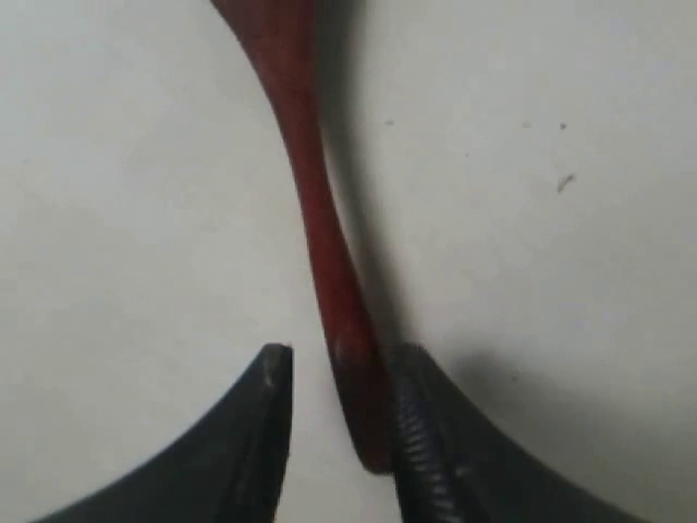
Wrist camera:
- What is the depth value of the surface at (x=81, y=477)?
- approx. 0.164 metres
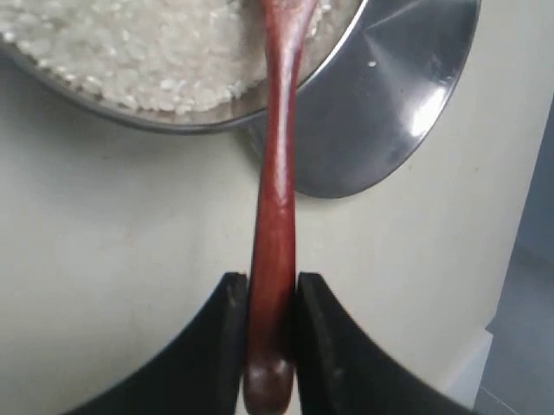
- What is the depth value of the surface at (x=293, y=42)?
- approx. 0.116 metres
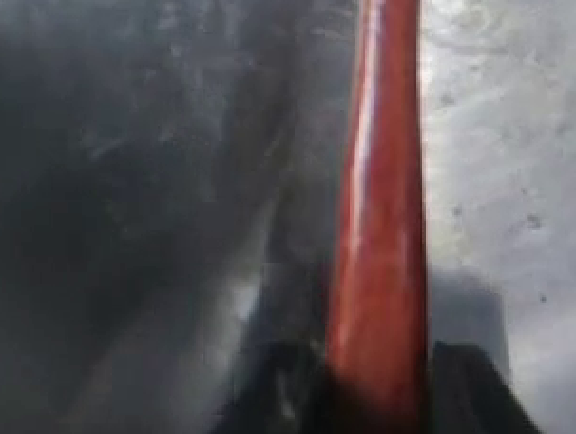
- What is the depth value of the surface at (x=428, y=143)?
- approx. 0.150 metres
